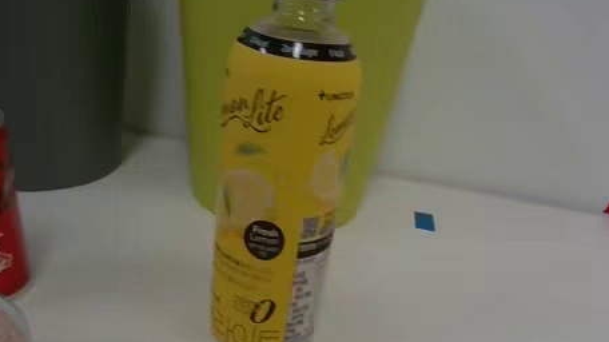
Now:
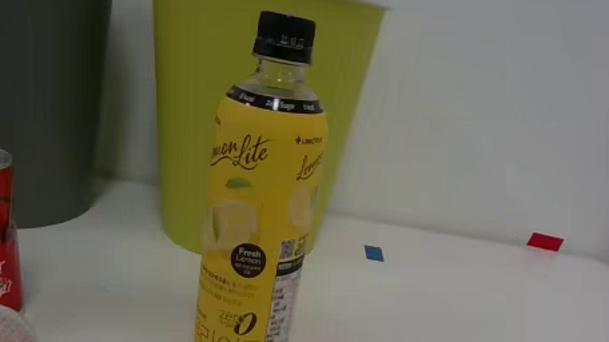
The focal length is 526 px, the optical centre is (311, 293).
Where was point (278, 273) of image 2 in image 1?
[299, 254]
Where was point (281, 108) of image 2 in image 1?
[302, 55]
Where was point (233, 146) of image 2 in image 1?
[243, 103]
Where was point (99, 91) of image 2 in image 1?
[123, 37]
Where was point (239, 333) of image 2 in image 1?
[256, 321]
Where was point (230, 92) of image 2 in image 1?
[241, 36]
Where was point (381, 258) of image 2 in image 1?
[432, 227]
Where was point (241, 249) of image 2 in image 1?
[255, 227]
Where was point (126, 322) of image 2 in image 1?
[139, 299]
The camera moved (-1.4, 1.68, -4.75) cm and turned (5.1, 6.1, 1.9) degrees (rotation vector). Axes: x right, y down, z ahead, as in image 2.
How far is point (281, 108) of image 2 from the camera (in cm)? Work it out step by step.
Same point in image 1: (302, 55)
Lens distortion: small
Without the rotation = (302, 55) rotated by (-5.1, -6.1, -1.9) degrees = (240, 109)
Parallax in x = 240 - 281 = -41 px
Pixels from centre = 240 - 311 = -71 px
Depth = (focal length * move right - pixels from centre * move ahead) / parallax = (526 * (-1.4) - (-71) * (-4.75)) / (-41) = (-736.4 - 337.25) / (-41) = -1073.65 / (-41) = 26.2 cm
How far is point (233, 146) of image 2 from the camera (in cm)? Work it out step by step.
Same point in image 1: (243, 103)
Lens distortion: small
Without the rotation = (243, 103) rotated by (-5.1, -6.1, -1.9) degrees = (182, 154)
Parallax in x = 182 - 233 = -51 px
Pixels from centre = 182 - 311 = -129 px
Depth = (focal length * move right - pixels from centre * move ahead) / parallax = (526 * (-1.4) - (-129) * (-4.75)) / (-51) = (-736.4 - 612.75) / (-51) = -1349.15 / (-51) = 26.5 cm
